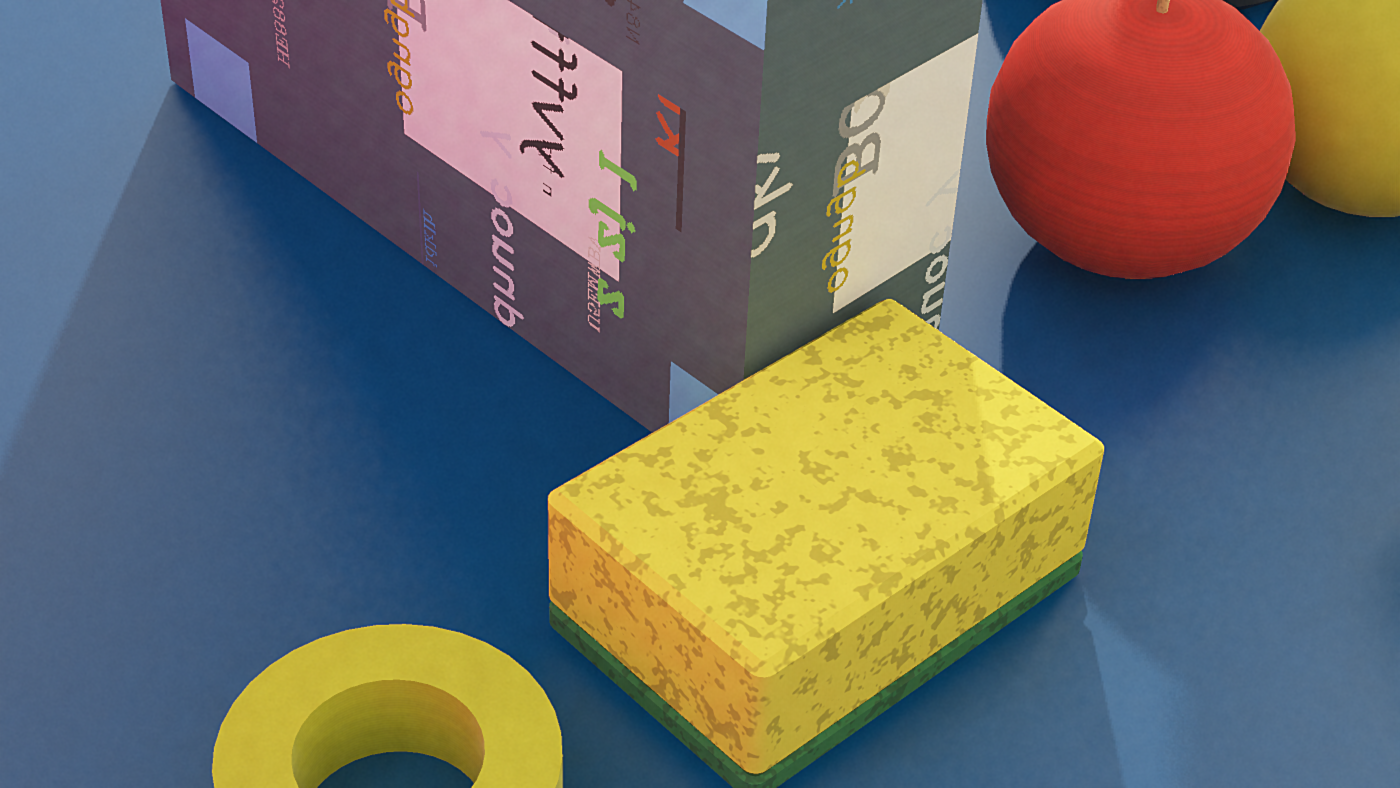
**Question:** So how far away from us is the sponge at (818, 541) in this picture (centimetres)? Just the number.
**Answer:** 41.4

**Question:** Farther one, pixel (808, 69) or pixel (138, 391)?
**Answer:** pixel (138, 391)

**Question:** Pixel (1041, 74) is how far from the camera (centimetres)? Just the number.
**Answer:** 49.8

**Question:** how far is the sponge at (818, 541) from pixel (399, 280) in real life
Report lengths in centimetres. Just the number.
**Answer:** 14.4

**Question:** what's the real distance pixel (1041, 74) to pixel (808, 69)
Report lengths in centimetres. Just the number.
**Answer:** 9.9

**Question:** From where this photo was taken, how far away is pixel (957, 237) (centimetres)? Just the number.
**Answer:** 53.7

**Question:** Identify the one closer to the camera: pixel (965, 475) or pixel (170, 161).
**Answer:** pixel (965, 475)

